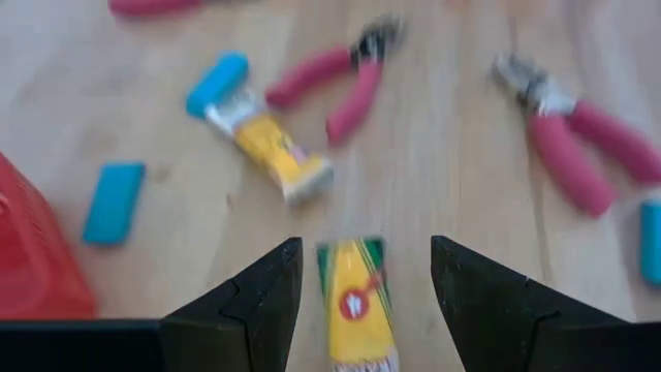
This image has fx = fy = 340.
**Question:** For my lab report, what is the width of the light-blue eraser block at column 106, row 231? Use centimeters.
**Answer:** 2.3 cm

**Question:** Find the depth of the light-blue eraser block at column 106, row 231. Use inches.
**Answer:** 7.3 in

